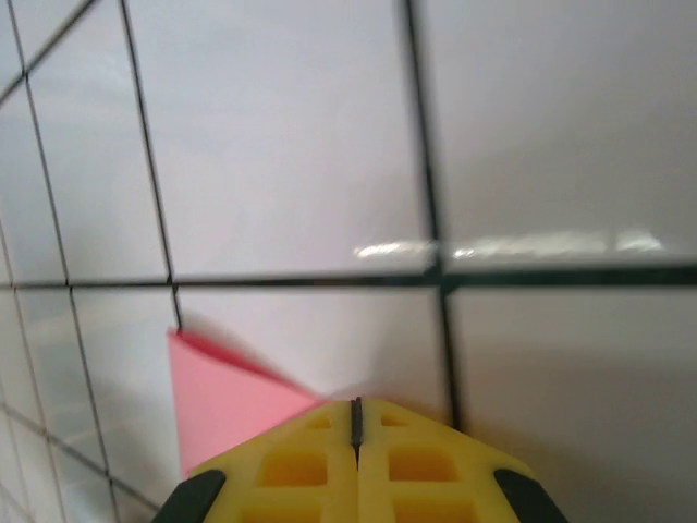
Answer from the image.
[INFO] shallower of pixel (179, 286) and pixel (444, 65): Pixel (444, 65).
